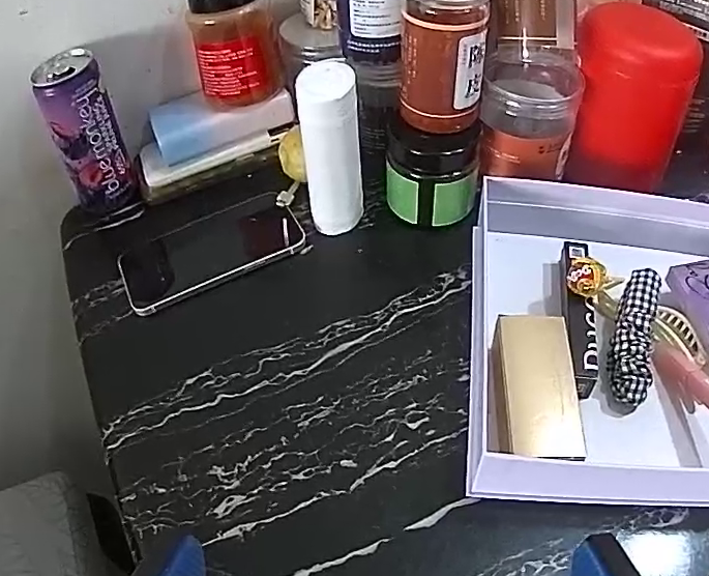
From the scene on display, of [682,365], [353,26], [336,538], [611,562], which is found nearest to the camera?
[611,562]

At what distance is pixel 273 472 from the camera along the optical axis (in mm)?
377

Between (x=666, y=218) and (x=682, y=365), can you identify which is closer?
(x=682, y=365)

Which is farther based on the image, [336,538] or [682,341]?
[682,341]

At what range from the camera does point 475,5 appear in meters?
0.381

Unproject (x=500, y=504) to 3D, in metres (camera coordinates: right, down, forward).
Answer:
(0.087, 0.128, 0.357)

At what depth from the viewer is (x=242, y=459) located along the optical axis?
15.12 inches

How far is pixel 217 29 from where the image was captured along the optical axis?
0.453 meters

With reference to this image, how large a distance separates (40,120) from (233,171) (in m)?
0.179

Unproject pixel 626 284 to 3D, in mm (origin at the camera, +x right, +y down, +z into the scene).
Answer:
(189, -6, 414)

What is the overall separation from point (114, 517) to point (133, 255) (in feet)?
1.593

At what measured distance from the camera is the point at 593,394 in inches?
15.55

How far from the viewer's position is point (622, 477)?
31.7 centimetres

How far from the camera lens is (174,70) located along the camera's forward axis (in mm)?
519

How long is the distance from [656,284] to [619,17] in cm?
21.4

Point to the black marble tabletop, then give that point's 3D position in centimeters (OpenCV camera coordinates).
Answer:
(323, 396), at (-2.0, 7.0, 41.0)

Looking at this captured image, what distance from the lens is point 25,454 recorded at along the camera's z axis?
0.768 metres

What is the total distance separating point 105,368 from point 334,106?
9.60 inches
